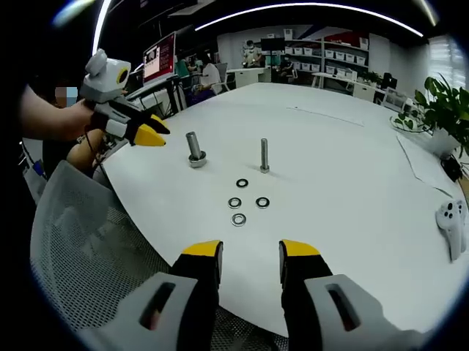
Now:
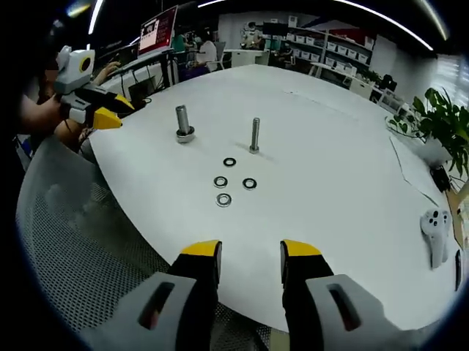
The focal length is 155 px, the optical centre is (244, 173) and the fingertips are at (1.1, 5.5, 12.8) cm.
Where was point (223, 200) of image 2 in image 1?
[238, 220]
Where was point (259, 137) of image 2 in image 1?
[268, 157]
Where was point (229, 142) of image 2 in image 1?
[240, 163]
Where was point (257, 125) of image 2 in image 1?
[265, 145]
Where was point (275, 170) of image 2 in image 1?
[286, 187]
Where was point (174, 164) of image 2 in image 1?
[188, 189]
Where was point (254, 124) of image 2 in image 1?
[262, 145]
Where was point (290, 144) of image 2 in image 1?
[299, 160]
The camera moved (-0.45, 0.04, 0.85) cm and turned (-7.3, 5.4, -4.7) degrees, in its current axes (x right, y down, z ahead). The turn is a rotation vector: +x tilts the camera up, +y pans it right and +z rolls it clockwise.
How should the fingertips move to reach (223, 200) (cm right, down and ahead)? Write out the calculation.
In image 1: (238, 220)
Lens distortion: small
Corrected for the turn = (238, 220) rotated by (7.3, -5.4, 4.7) degrees = (221, 198)
Parallax in x = 221 - 223 = -2 px, too small to triangulate
Depth ~ 19.4 cm
Right of the camera = (x - centre x) * depth / focal length = (223 - 244) * 19.4 / 155 = -2.6 cm
Down from the camera = (y - centre y) * depth / focal length = (200 - 173) * 19.4 / 155 = 3.4 cm
From the fingertips = (right, down, depth) - fingertips = (-2.6, 3.4, 19.4) - (1.1, 5.5, 12.8) = (-3.7, -2.1, 6.6) cm
Would the fingertips close on that exact spot? no
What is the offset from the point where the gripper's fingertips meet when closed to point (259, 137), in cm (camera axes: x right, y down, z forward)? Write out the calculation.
In image 1: (268, 157)
Lens distortion: small
Corrected for the turn = (268, 157) rotated by (7.3, -5.4, 4.7) degrees = (256, 138)
Parallax in x = 256 - 259 = -3 px, too small to triangulate
Depth ~ 28.6 cm
Right of the camera ~ 2.9 cm
Down from the camera ~ -6.8 cm
From the fingertips = (right, down, depth) - fingertips = (2.9, -6.8, 28.6) - (1.1, 5.5, 12.8) = (1.8, -12.3, 15.8) cm
Would the fingertips close on that exact spot? no
